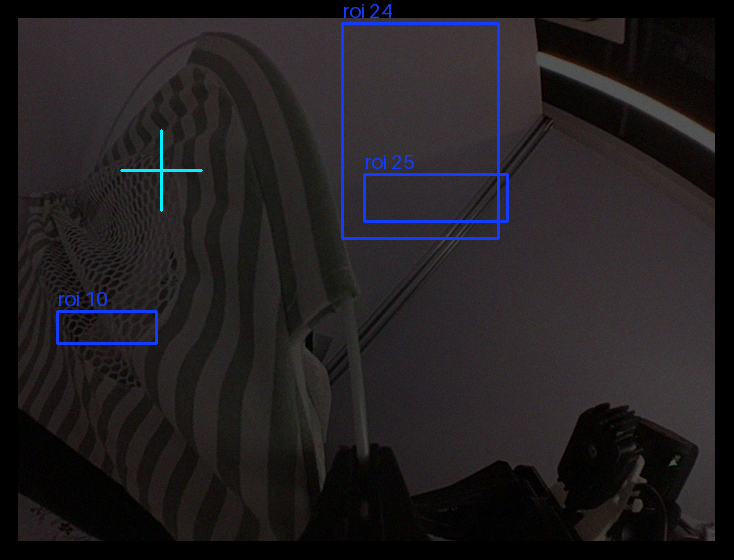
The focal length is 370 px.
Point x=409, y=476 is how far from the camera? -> around 66.4cm
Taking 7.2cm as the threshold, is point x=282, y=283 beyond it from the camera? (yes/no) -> yes
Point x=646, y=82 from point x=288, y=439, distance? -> around 247.5cm
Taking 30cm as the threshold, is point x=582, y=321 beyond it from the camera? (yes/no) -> yes
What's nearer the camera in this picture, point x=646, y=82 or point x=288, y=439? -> point x=288, y=439
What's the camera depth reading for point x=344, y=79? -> around 41.1cm
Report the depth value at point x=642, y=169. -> around 185.8cm
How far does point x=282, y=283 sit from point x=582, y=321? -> around 68.8cm
